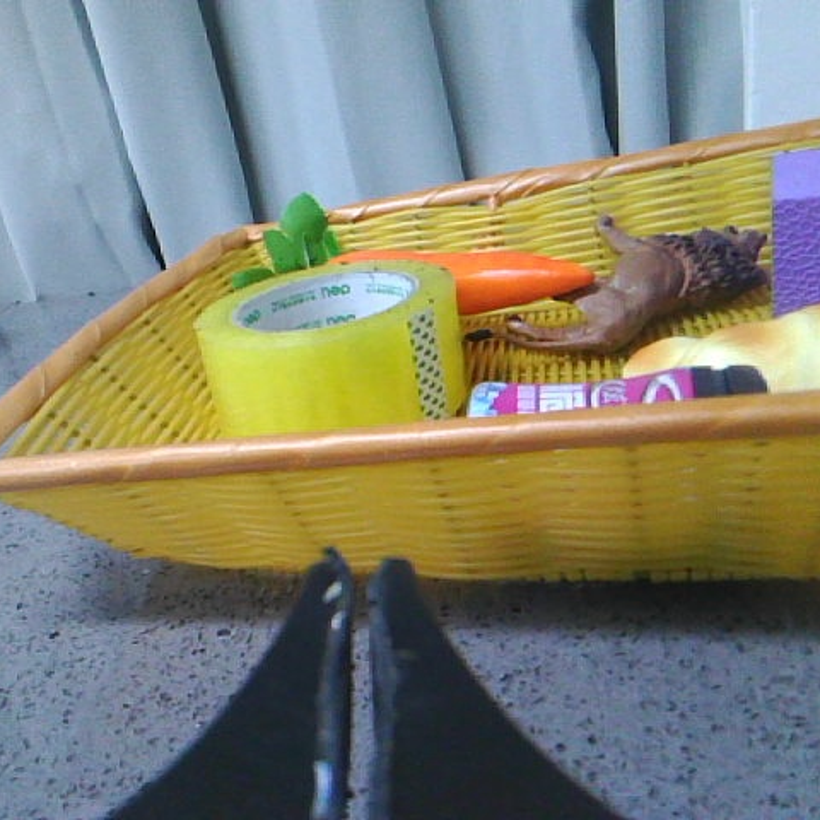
If the wrist camera rolled 180 degrees about its lens axis, on which side of the brown toy lion seen at <658, 287> would the tape seen at <328, 347> appear, left or right?
Answer:
right
If a robot mixed up left and right and fetched what it thought was the right one of the orange carrot seen at <470, 275> and the tape seen at <328, 347> in this image, which would it bring, the tape seen at <328, 347> or the orange carrot seen at <470, 275>?
Answer:
the tape
Which side edge, left or right, would the brown toy lion seen at <658, 287> leave the frame through if it took the shortest horizontal path out?
Answer:
right
